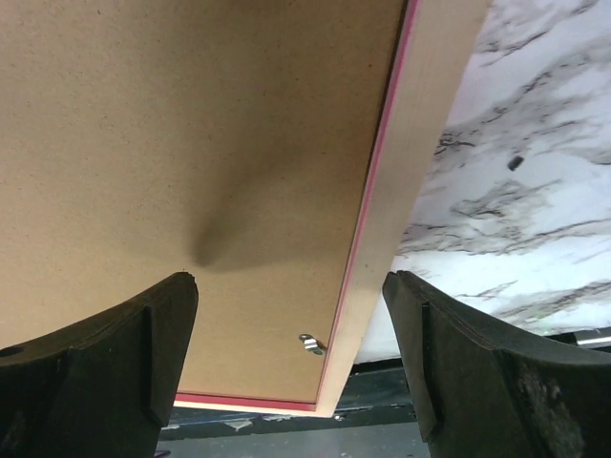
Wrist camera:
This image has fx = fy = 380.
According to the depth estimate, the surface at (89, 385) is seventy-seven millimetres from the camera.
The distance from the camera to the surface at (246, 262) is one hundred sixty-three millimetres.
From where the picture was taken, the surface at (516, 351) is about seventy millimetres away.
